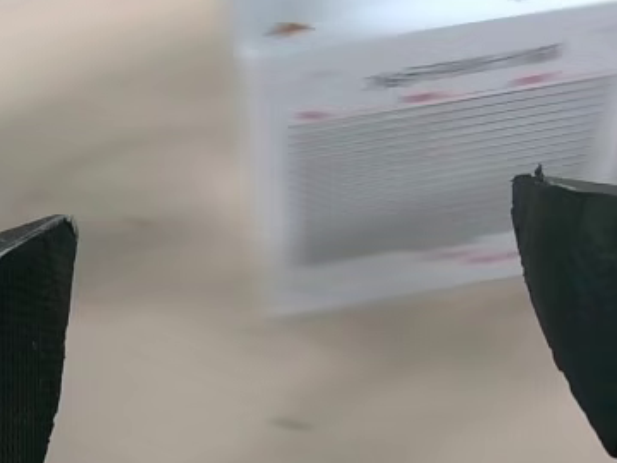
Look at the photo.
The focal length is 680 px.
more remote of the point at 268,79 and the point at 602,360 = point at 268,79
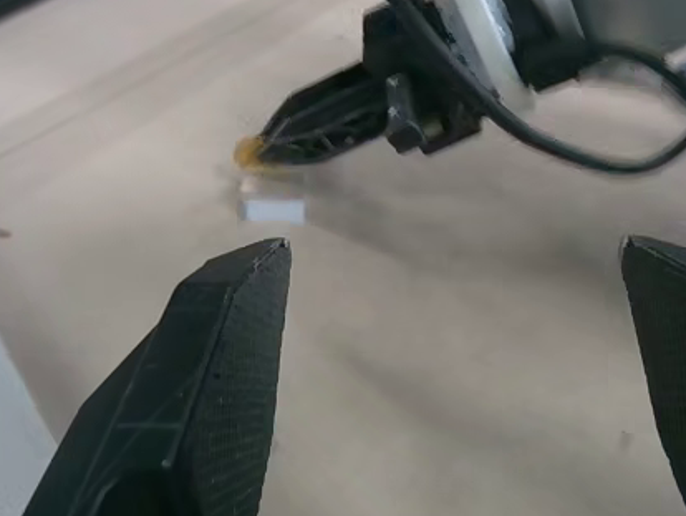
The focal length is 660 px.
more remote of the point at 154,184 and the point at 557,0 = point at 154,184
